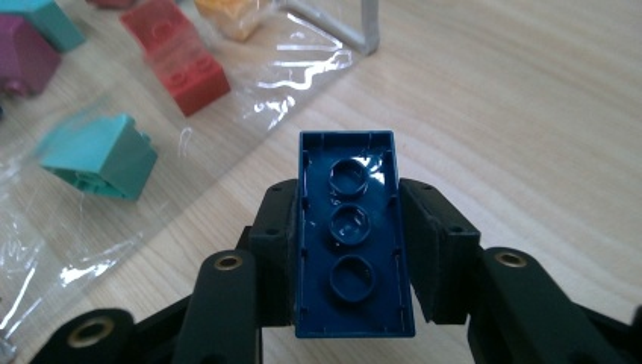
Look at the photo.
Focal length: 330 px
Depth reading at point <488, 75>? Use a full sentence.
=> Point <488, 75> is at a depth of 19.7cm.
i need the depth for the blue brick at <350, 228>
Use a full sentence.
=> From the viewpoint of this photo, the blue brick at <350, 228> is 9.3cm away.
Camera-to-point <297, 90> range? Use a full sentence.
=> The estimated depth of point <297, 90> from the camera is 19.6cm.
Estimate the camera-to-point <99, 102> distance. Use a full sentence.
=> The camera sees point <99, 102> at a depth of 19.8cm.
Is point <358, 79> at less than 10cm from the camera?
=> no
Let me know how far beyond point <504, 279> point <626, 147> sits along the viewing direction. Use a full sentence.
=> In this image, point <626, 147> is behind point <504, 279> by roughly 11.1cm.
